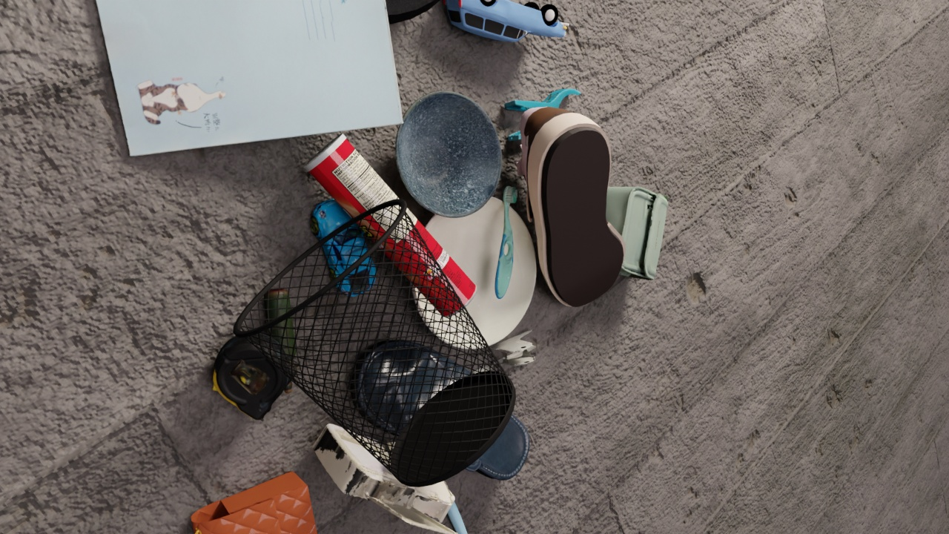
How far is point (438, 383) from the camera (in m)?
0.735
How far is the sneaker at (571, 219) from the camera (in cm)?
85.3
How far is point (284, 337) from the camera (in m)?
0.670
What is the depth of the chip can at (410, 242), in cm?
70.4
